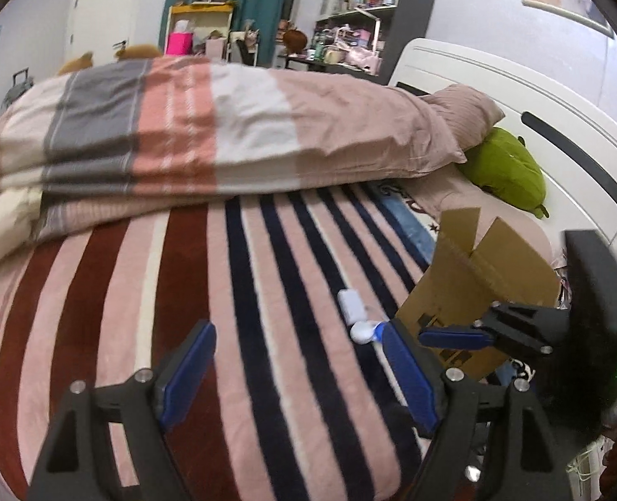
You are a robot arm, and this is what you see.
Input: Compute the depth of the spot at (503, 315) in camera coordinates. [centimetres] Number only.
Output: 14.1
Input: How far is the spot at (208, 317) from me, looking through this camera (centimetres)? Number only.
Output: 29.0
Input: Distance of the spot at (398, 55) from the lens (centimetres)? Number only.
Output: 112.2
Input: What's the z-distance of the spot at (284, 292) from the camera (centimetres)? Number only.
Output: 34.7
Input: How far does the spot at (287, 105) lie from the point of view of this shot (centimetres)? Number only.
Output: 46.7
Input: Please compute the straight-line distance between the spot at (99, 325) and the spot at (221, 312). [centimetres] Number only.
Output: 16.6
